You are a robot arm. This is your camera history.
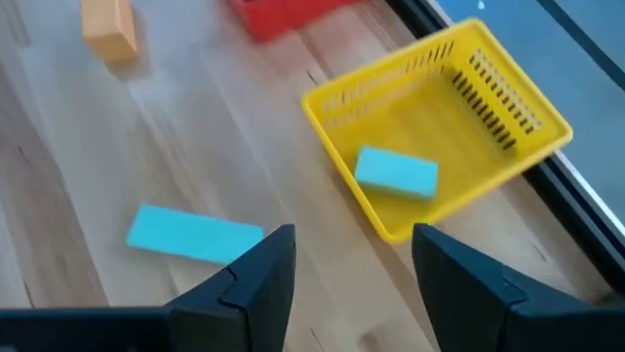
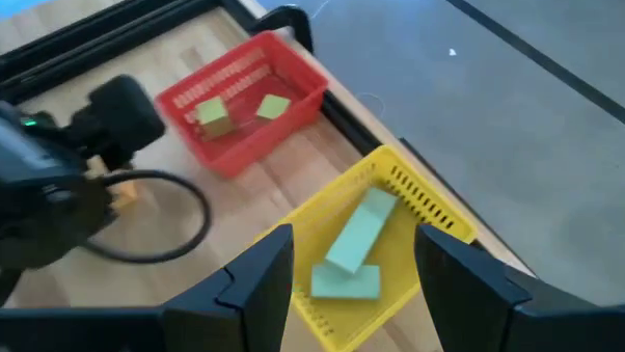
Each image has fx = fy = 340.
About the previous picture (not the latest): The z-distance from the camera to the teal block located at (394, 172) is 0.247 m.
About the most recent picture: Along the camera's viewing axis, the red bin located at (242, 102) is 0.409 m out.
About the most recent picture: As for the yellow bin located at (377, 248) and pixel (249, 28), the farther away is pixel (249, 28).
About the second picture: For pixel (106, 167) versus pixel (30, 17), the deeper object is pixel (30, 17).
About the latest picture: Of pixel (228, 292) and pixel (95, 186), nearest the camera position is pixel (228, 292).
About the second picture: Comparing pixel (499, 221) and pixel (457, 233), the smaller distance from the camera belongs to pixel (457, 233).
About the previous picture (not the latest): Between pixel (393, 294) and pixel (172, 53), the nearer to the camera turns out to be pixel (393, 294).
